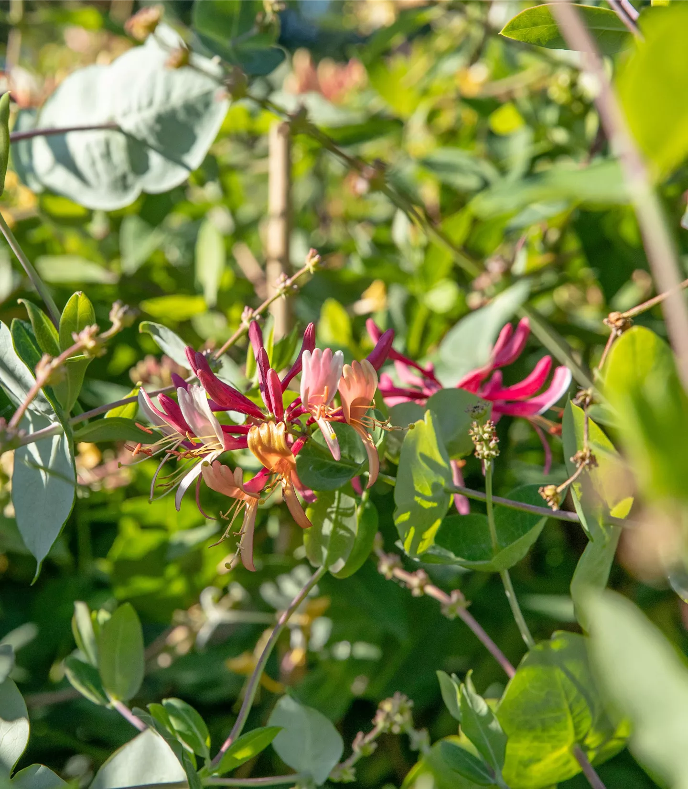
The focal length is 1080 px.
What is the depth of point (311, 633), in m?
0.38
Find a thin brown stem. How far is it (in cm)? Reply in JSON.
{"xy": [264, 661], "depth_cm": 28.7}
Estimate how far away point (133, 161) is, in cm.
37.0
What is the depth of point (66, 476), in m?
0.28
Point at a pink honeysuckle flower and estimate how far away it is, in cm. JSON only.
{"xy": [480, 381], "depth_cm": 32.9}
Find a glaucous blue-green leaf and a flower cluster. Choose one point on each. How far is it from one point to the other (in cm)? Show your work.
Glaucous blue-green leaf: pixel (143, 123), depth: about 36.3 cm
Flower cluster: pixel (260, 425), depth: about 27.5 cm
Difference in the image plane: about 10.9 cm
Depth difference = 36.3 - 27.5 = 8.8 cm
Straight-line distance = sqrt(difference in the image plane^2 + depth difference^2) = sqrt(10.9^2 + 8.8^2) = 14.0 cm
